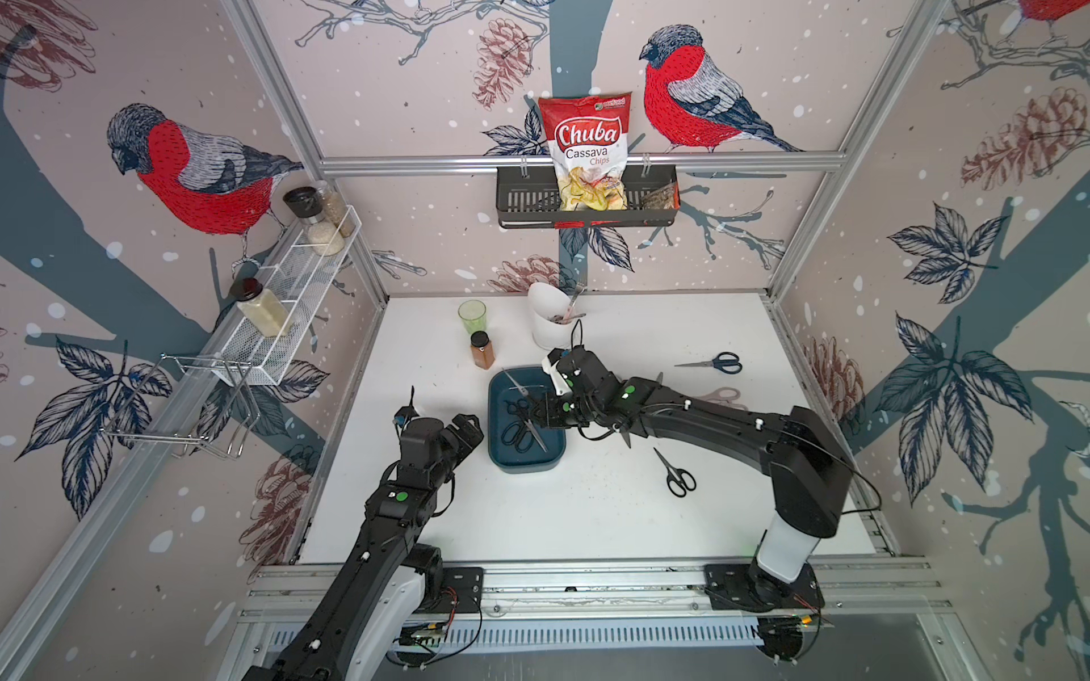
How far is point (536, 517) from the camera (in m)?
0.836
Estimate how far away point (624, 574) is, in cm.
76.9
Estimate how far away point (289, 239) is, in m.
0.844
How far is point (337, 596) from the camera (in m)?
0.473
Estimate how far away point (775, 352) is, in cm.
109.4
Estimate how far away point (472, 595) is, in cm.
73.6
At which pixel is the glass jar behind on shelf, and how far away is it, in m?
(335, 207), 0.862 m
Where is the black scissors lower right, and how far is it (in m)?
(679, 480), 0.870 m
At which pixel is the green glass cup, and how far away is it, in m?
(474, 314), 1.107 m
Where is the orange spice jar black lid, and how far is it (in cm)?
(483, 355), 102.8 cm
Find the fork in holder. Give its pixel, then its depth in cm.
(569, 317), 105.6 cm
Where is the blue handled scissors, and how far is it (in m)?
(729, 362), 1.070 m
